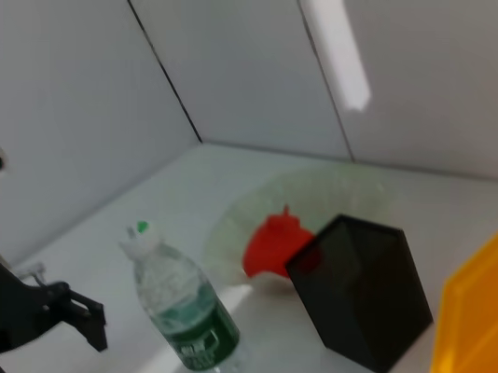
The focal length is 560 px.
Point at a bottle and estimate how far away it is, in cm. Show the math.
Location: (182, 312)
Endpoints: (152, 321), (210, 283)
Size in the image = √((210 - 152)² + (321 - 283)²) = 69 px
Actual size ≈ 5.8 cm
Depth = focal length × actual size / size in the image = 560 × 5.8 / 69 = 47.1 cm
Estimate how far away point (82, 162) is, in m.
0.974
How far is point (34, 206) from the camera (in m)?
0.945
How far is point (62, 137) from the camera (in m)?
0.945
